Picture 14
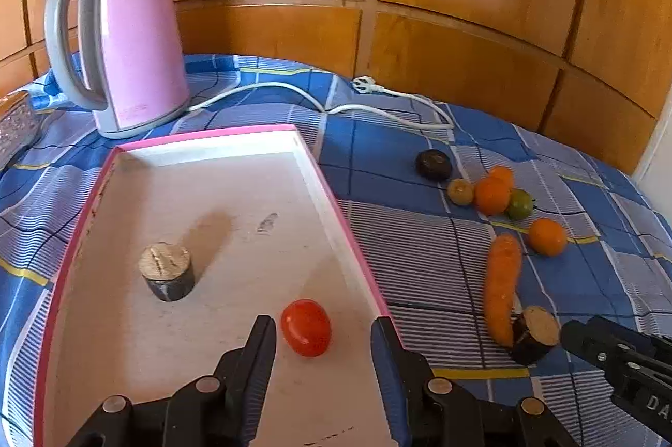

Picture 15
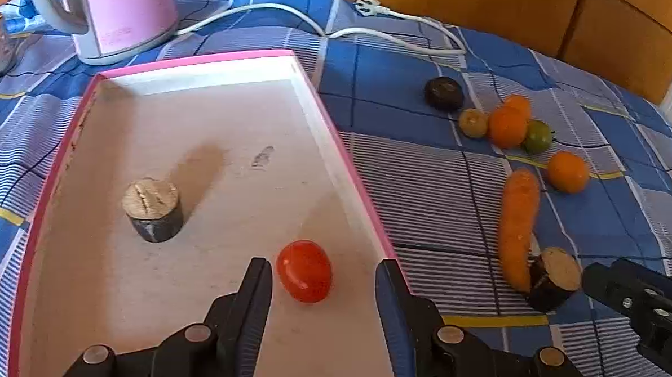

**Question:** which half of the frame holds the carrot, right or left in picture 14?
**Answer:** right

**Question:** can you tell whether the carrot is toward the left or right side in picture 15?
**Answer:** right

